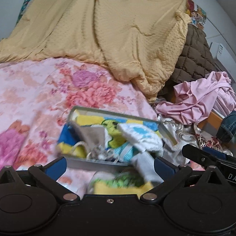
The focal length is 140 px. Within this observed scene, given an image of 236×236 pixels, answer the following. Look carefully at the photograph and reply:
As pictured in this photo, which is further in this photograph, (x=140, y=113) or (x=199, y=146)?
(x=140, y=113)

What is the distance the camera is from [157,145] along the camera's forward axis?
0.328m

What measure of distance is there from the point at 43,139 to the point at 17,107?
131 mm

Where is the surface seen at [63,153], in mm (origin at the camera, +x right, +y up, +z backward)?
(-107, -69, -247)

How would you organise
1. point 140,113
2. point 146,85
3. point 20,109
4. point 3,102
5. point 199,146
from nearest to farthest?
point 3,102 → point 20,109 → point 199,146 → point 140,113 → point 146,85

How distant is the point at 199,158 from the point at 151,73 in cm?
67.2

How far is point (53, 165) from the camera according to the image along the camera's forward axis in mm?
105

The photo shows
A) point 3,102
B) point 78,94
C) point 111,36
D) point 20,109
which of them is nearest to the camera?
point 3,102

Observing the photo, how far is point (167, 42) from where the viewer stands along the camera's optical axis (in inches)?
28.27

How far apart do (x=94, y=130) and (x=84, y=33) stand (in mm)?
667

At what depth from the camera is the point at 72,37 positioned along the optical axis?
0.663 metres

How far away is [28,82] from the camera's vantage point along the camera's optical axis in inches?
16.47

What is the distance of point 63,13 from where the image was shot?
63.5 centimetres

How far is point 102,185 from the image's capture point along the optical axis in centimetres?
16.5

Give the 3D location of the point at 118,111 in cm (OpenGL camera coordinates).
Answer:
(0.1, 2.8, -56.8)

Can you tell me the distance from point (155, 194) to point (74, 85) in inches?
22.98

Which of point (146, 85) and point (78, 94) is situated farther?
point (146, 85)

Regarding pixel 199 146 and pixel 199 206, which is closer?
pixel 199 206

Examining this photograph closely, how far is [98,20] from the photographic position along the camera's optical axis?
73.7 centimetres

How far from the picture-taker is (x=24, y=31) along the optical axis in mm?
613

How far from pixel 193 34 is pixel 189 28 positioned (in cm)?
5.2

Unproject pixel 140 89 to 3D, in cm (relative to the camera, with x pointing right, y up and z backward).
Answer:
(12.0, 15.9, -72.6)

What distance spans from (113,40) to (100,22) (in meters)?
0.165
